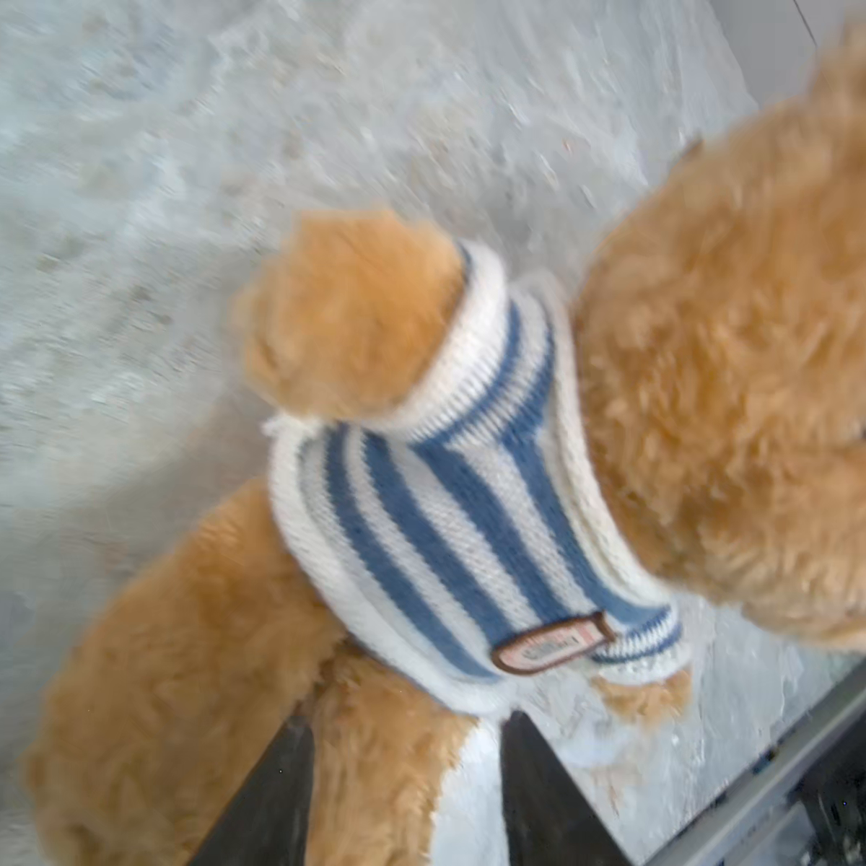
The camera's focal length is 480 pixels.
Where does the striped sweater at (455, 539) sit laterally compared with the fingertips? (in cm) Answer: Maybe 1.4 centimeters right.
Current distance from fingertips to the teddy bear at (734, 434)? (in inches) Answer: Around 3.4 inches to the teddy bear at (734, 434).
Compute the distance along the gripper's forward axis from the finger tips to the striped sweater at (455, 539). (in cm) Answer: I'd say 4.0 centimeters.
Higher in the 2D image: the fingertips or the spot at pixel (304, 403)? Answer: In the 2D image, the spot at pixel (304, 403) appears higher than the fingertips.
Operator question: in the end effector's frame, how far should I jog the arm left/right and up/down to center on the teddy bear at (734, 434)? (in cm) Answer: Move 6.6 centimeters right and 4.9 centimeters up.
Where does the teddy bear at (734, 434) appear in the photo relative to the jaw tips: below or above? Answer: The teddy bear at (734, 434) appears above the jaw tips in the photo.
